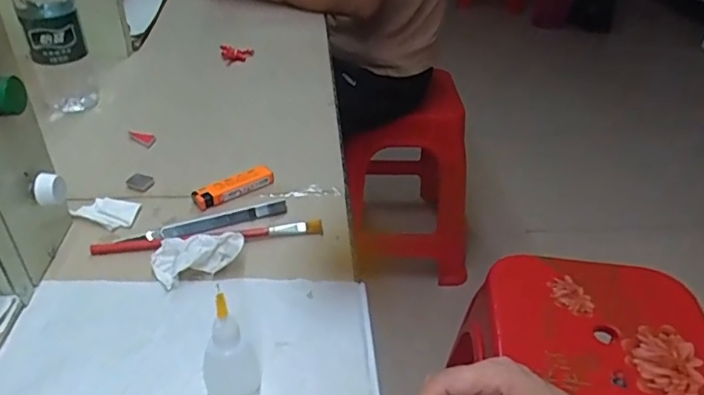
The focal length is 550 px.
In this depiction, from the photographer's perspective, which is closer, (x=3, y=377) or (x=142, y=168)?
(x=3, y=377)

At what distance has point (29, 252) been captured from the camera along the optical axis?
42.5 centimetres

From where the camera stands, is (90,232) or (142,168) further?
(142,168)

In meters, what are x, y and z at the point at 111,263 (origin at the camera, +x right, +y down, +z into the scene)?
(-0.202, 0.055, 0.460)

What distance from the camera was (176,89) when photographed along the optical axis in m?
0.833

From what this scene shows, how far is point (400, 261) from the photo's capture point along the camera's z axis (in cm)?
140.1

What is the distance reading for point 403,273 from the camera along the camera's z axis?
142.0cm

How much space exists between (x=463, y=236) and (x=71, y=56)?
1.105 metres

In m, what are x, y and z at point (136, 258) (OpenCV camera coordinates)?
(-0.182, 0.051, 0.462)

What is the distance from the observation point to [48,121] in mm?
656

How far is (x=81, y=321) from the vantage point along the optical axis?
0.415 meters

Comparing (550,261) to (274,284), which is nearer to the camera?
(274,284)

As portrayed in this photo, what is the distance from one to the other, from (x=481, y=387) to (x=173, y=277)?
9.95 inches

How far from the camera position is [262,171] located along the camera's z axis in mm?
554

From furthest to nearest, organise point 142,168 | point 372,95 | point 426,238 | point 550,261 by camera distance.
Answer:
point 426,238, point 372,95, point 550,261, point 142,168

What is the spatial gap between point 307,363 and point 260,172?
0.754ft

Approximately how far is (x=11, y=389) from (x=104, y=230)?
0.528ft

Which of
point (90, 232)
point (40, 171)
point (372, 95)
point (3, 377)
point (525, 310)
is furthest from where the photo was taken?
point (372, 95)

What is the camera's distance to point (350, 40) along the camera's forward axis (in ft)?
3.604

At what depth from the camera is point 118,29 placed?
0.794 metres

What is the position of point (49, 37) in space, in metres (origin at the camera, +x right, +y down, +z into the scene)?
(-0.339, -0.179, 0.615)

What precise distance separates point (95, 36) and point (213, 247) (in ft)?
1.665

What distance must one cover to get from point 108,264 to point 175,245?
0.057 metres
